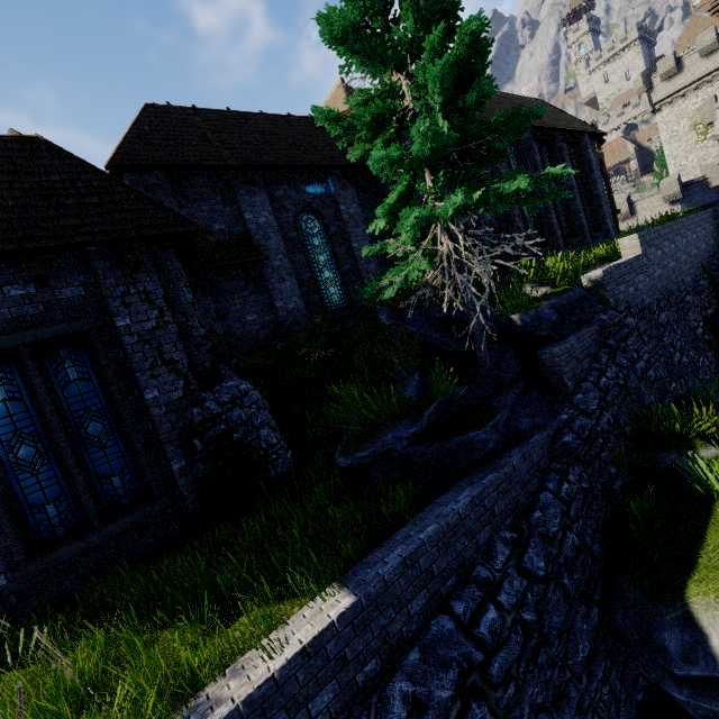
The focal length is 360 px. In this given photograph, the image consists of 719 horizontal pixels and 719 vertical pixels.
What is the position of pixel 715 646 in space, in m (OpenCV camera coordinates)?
(4.28, 3.46, 4.33)

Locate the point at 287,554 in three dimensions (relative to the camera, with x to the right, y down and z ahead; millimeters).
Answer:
(-1114, 2997, 5527)

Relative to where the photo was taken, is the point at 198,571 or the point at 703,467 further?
the point at 703,467

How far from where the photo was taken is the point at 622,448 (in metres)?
7.15

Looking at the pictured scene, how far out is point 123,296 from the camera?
6.96m

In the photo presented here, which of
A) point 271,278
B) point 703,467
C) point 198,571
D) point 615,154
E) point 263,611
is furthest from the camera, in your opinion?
point 615,154

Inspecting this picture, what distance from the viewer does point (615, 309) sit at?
29.9ft

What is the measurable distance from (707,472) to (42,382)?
11434mm

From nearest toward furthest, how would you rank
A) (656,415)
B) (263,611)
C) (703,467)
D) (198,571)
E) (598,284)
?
(263,611), (198,571), (703,467), (656,415), (598,284)

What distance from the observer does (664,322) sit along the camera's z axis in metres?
10.5

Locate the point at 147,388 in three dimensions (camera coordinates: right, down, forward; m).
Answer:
(-4.14, 0.56, 7.03)

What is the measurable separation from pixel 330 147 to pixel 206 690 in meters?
15.8

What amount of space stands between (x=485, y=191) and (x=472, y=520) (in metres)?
5.36

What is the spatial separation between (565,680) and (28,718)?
645cm

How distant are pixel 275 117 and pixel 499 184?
12489 millimetres

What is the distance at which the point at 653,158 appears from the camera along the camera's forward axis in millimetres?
70688

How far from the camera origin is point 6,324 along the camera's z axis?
6152mm

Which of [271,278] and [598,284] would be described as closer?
[598,284]

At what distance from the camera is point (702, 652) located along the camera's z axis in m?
4.39

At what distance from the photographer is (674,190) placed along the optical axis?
1307 inches

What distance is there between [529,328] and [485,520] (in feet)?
13.4

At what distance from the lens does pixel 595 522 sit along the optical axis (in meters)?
6.55

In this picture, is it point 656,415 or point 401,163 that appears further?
point 656,415
